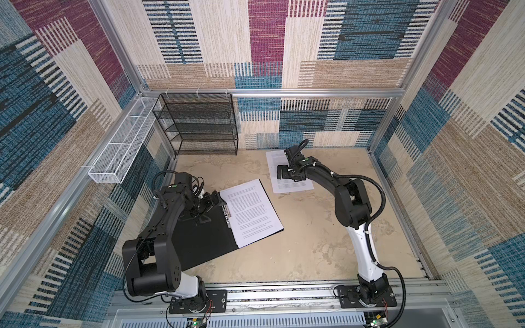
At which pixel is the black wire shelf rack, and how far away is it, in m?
(194, 124), 1.123 m
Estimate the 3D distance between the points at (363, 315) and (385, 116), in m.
0.904
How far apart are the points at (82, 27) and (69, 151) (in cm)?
40.0
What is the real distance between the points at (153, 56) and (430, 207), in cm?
127.7
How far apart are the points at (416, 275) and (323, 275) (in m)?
0.371
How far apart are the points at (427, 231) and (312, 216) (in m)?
0.467
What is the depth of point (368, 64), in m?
0.890
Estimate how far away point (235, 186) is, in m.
1.073
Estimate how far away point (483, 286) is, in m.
0.644
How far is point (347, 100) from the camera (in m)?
1.035
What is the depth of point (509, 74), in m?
0.553
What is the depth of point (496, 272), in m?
0.604
